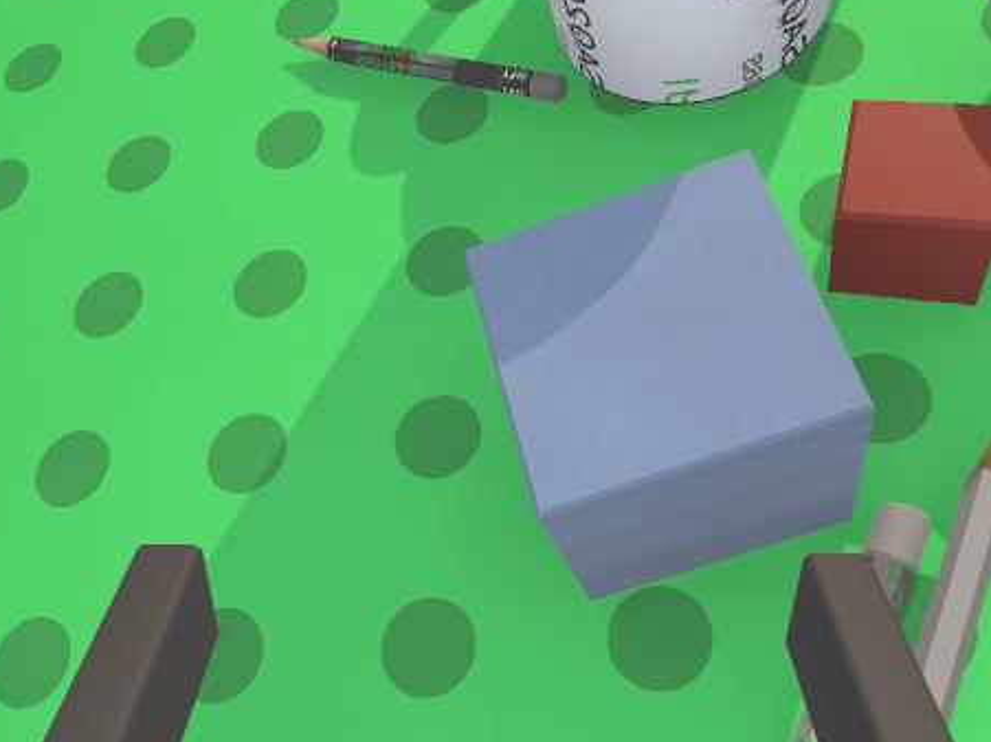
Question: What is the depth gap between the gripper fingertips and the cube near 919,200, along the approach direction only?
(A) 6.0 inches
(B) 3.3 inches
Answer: B

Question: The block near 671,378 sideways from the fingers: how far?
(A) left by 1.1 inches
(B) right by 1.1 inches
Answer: B

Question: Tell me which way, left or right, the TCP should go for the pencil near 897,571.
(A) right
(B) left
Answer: A

